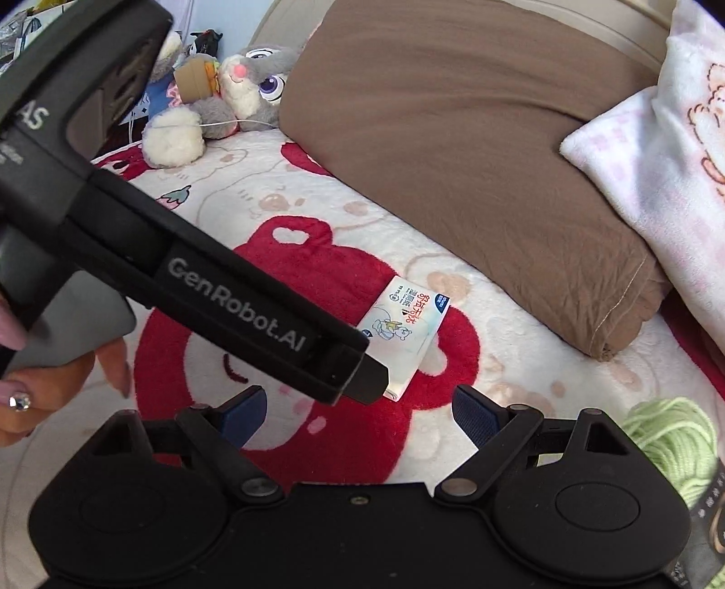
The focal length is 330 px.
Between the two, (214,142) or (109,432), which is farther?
(214,142)

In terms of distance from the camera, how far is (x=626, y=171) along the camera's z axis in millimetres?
170

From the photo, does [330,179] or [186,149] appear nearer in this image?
[330,179]

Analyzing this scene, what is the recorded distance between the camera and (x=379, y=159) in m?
0.325

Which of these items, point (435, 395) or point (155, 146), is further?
point (155, 146)

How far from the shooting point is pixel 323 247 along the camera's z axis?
0.284 metres

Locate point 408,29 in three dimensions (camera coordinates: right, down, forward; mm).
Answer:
(61, -350, 301)

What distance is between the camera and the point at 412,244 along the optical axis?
0.924 feet

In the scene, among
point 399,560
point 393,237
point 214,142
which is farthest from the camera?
point 214,142

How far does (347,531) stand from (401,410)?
0.439 feet

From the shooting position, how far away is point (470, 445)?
160 millimetres

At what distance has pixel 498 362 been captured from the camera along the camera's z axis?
0.645 feet

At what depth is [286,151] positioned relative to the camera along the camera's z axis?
472 millimetres

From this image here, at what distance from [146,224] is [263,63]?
616mm

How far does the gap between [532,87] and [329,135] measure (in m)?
0.262

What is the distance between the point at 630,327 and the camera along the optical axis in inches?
7.29

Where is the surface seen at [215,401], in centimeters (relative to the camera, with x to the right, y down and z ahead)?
(-8.1, 4.9, 17.4)

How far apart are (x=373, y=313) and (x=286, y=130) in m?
0.468

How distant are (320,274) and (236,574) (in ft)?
0.757

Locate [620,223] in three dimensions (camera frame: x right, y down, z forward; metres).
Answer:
(0.185, -0.064, 0.179)

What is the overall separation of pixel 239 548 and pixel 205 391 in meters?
0.155

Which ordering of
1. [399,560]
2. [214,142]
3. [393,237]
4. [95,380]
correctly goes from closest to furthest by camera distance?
[399,560]
[95,380]
[393,237]
[214,142]

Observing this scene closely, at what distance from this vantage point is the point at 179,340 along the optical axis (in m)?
0.206
